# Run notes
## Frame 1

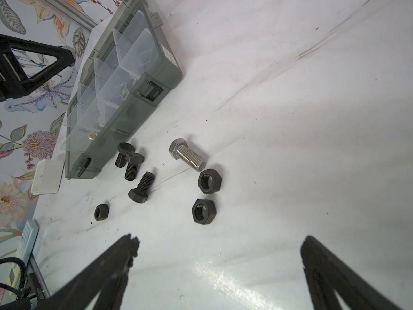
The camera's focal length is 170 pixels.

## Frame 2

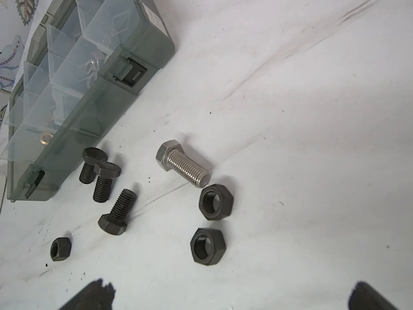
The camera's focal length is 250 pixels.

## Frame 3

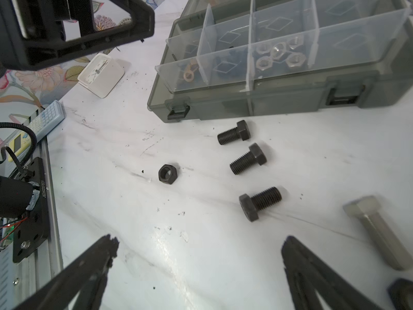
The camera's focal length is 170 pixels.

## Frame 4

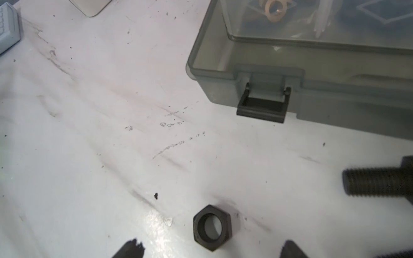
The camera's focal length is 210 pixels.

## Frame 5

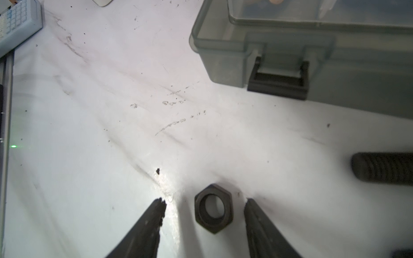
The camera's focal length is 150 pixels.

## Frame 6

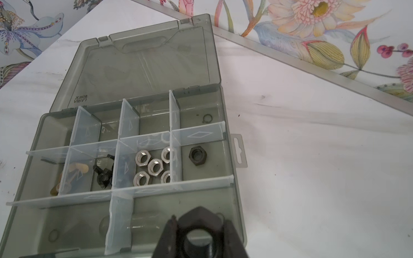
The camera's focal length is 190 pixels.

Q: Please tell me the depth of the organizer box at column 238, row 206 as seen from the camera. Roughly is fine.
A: 0.21 m
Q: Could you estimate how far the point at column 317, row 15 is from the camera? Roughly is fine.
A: 0.29 m
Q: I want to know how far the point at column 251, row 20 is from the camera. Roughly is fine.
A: 0.36 m
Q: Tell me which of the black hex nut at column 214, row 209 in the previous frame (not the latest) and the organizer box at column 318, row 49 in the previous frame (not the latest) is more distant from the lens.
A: the black hex nut
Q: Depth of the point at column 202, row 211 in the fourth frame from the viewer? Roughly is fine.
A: 0.14 m
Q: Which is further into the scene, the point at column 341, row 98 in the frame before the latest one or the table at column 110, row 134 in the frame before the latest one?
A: the table at column 110, row 134 in the frame before the latest one
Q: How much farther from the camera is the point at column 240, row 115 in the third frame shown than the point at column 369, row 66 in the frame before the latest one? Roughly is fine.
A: 0.18 m
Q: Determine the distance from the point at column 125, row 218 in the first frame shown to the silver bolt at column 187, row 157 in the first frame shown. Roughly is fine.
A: 0.16 m
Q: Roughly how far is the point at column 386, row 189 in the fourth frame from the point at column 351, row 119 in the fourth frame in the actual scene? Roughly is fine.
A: 0.04 m
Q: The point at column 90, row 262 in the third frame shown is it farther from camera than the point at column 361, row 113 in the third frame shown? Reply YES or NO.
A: NO
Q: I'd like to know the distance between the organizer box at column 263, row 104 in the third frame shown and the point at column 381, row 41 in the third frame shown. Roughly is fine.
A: 0.13 m
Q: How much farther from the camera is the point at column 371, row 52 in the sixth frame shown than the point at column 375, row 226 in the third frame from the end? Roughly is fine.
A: 0.17 m
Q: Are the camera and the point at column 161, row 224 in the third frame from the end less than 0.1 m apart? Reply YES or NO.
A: NO
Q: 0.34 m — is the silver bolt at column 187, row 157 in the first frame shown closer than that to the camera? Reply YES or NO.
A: YES
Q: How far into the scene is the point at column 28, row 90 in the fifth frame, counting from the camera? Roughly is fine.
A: 0.20 m
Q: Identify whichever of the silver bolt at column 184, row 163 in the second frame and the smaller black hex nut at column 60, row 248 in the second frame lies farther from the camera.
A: the smaller black hex nut
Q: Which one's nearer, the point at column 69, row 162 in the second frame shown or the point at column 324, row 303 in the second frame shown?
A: the point at column 324, row 303 in the second frame shown
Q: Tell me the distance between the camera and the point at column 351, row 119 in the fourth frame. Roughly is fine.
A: 0.13 m
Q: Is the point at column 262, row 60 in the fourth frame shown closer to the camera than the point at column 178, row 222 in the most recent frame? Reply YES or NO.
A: NO
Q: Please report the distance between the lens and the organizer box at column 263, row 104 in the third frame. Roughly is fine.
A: 0.22 m
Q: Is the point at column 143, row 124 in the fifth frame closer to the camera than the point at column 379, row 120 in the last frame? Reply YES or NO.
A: YES
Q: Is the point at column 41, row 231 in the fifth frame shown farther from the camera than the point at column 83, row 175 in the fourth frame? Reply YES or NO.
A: NO
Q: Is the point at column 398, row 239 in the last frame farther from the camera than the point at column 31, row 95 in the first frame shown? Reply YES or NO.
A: NO
